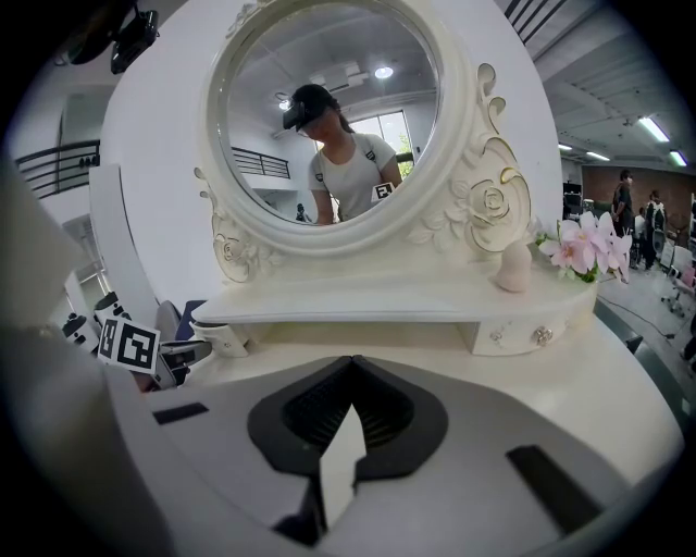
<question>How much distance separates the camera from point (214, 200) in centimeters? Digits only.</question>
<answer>29.0</answer>
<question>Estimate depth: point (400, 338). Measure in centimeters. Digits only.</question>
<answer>25.2</answer>
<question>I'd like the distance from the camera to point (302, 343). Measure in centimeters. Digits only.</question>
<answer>29.4</answer>
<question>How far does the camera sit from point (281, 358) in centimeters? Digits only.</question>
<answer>26.9</answer>
